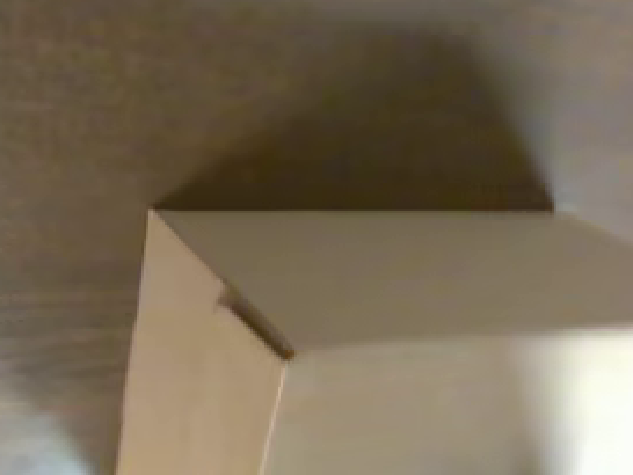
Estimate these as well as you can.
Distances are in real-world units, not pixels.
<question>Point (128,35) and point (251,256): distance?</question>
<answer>Taking depth into account, point (128,35) and point (251,256) are 7.7cm apart.</answer>
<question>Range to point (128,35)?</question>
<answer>Relative to the camera, point (128,35) sits at a depth of 22.9cm.</answer>
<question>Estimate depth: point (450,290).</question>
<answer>The distance from the camera to point (450,290) comes out to 23.7cm.</answer>
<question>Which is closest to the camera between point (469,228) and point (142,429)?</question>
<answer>Comparing point (469,228) with point (142,429), the nearer to the camera is point (142,429).</answer>
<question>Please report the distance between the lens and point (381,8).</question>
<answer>The distance from the camera to point (381,8) is 27.2cm.</answer>
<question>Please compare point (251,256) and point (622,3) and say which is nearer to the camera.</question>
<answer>Of point (251,256) and point (622,3), the lower depth value goes to point (251,256).</answer>
